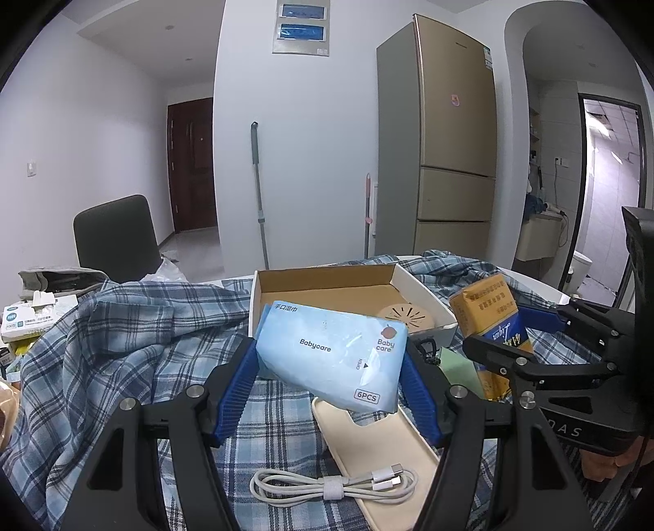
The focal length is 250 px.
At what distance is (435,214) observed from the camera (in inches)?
42.41

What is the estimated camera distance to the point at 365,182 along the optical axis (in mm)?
1428

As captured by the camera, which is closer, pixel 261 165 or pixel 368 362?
pixel 368 362

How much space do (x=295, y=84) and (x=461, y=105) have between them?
883 mm

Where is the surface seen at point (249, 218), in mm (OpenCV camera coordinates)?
(-438, -323, 1343)

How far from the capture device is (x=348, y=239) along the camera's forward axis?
1.55 metres

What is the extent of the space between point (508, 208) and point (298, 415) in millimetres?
1687

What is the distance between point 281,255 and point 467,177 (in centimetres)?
112.0

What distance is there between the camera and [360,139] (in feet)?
4.30

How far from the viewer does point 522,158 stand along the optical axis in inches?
45.00

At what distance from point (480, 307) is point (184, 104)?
14.537 feet

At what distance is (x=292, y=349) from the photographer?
11.0 cm

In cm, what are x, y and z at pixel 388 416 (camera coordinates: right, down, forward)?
(5.6, 12.8, 19.8)

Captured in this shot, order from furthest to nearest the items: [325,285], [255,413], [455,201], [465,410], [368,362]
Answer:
[455,201]
[325,285]
[255,413]
[368,362]
[465,410]

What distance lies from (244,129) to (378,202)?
896 mm

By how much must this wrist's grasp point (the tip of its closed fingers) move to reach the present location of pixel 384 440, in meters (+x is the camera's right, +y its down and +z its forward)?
(0.049, 0.105, 0.045)

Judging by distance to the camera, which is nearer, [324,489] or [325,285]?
[324,489]

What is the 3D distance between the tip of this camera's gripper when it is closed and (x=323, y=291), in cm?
28.1

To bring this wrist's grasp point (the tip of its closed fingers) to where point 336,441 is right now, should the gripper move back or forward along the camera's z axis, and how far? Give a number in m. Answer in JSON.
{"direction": "forward", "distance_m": 0.045}

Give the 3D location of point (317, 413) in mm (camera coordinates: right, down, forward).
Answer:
(-9, 123, 200)

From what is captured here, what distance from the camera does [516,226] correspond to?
4.456 ft

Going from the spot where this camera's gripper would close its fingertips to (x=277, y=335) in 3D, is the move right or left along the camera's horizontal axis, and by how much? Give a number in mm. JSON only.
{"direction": "left", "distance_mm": 23}

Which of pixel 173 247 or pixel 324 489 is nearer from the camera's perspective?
pixel 324 489

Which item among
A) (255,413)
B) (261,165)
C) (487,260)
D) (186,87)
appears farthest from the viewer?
(186,87)

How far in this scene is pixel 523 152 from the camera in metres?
1.13

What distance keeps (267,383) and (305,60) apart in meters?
1.55

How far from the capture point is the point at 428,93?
2.678 ft
